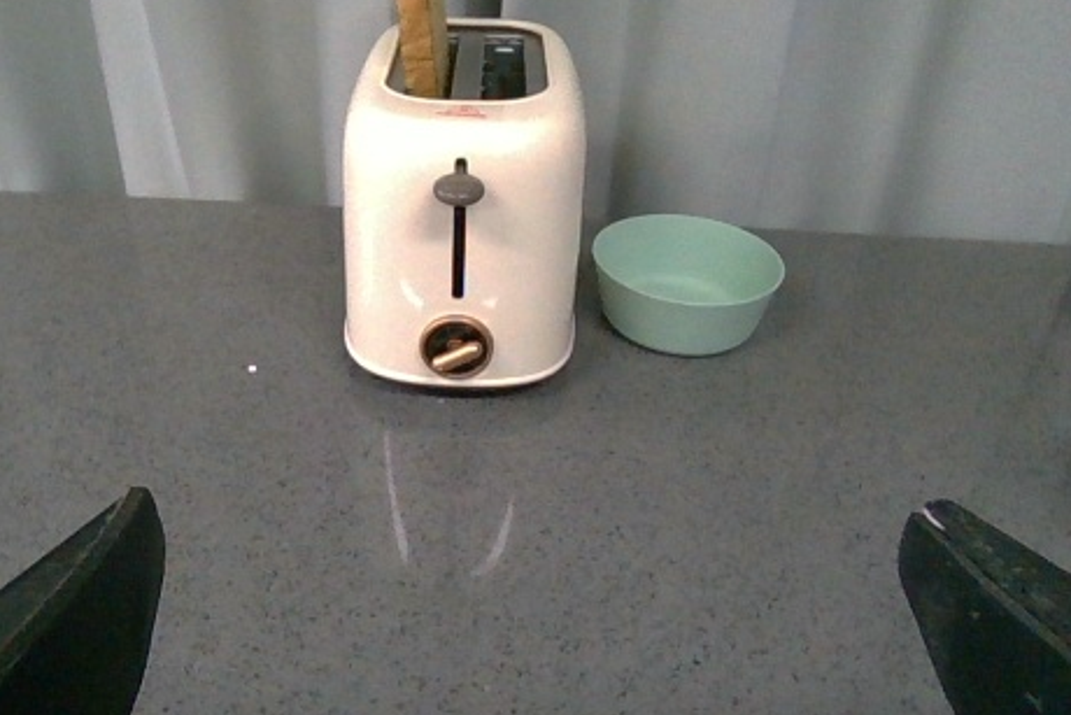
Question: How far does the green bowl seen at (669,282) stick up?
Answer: about 1.9 in

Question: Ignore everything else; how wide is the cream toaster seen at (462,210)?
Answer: about 4.9 in

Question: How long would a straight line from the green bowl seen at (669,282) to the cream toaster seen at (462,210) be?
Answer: about 9.6 in

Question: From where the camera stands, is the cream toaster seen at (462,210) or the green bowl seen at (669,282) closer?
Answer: the cream toaster

